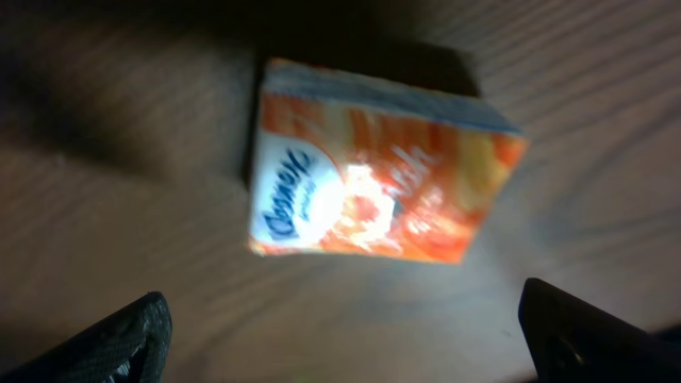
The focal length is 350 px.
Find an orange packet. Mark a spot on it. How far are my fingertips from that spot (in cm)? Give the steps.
Where the fingertips would meet: pixel (336, 316), depth ≈ 9.5 cm
Orange packet: pixel (388, 155), depth ≈ 9.2 cm
Ahead = object depth − fingertip depth = 9.2 − 9.5 = -0.3 cm
Right of the fingertips ≈ 1.4 cm
Down from the fingertips ≈ -4.4 cm
Distance = √(ahead² + right² + down²) = √((-0.3)² + 1.4² + (-4.4)²) = 4.6 cm
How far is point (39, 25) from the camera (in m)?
0.091
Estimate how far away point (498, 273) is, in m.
0.178
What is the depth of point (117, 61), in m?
0.098
